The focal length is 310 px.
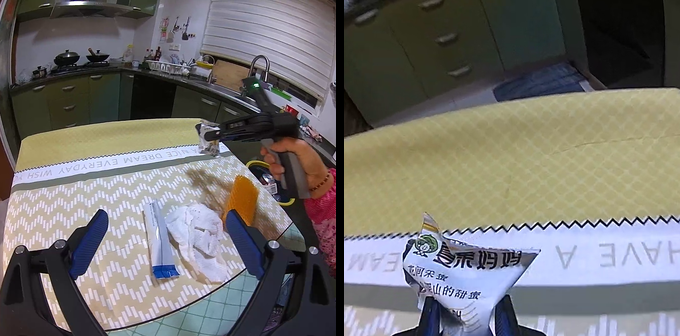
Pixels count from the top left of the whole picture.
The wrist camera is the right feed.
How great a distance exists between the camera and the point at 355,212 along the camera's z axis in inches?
12.19

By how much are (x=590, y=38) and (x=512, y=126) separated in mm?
1314

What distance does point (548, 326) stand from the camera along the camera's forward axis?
19.1 cm

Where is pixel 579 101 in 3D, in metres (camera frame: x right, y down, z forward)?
(0.067, -0.067, 0.303)

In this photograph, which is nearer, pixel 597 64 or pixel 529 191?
pixel 529 191

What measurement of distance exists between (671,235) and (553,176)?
112mm

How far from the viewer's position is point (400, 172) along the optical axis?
1.054 ft

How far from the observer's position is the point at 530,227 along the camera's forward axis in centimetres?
25.0

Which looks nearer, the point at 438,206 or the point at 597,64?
the point at 438,206

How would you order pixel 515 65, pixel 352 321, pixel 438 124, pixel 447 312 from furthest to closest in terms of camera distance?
pixel 515 65
pixel 438 124
pixel 352 321
pixel 447 312

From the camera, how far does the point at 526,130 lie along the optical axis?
300 mm

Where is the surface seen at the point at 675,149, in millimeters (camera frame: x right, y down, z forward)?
(149, -23, 259)

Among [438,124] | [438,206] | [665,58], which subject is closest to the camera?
[438,206]

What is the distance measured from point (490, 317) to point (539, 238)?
142 mm

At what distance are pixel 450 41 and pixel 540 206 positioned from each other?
4.971ft

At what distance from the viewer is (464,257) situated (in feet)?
0.347

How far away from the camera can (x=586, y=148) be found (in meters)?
0.280

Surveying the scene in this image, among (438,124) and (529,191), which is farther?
(438,124)

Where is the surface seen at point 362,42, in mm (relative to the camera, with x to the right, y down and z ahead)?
(-737, -700, 1429)

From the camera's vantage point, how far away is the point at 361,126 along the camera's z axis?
1.722 metres

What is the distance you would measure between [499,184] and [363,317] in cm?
16.8

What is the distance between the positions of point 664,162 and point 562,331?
167mm

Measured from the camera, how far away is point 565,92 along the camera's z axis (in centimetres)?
165.1
